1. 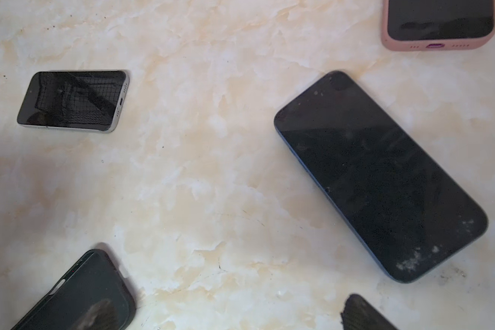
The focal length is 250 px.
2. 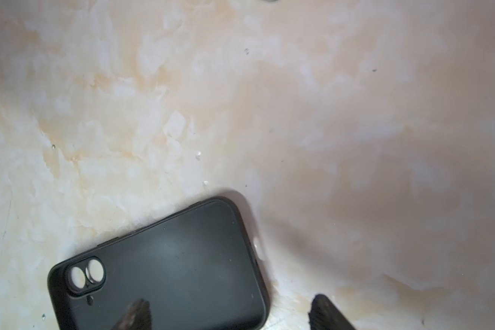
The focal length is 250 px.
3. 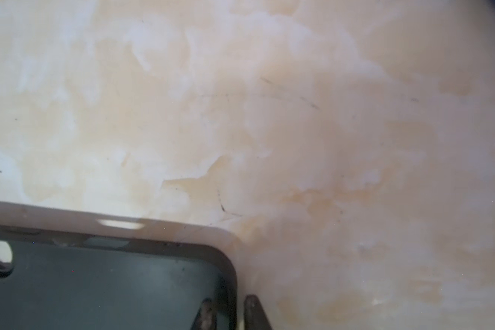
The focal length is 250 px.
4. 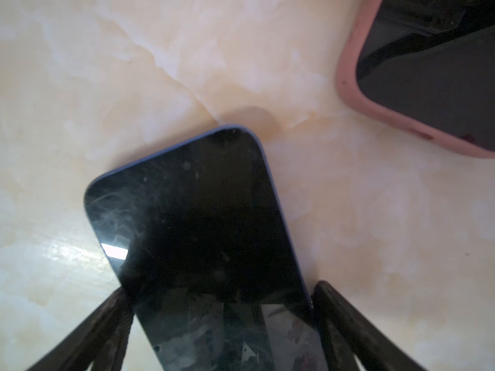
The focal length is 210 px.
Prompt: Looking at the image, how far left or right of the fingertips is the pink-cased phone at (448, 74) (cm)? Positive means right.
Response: +8.1

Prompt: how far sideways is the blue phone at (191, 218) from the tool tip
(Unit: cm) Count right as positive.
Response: -1.1

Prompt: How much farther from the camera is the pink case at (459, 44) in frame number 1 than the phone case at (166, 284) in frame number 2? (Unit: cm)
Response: 2.9

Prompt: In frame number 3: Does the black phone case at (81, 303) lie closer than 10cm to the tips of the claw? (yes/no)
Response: Yes

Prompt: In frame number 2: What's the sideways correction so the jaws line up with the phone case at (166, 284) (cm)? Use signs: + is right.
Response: -3.9

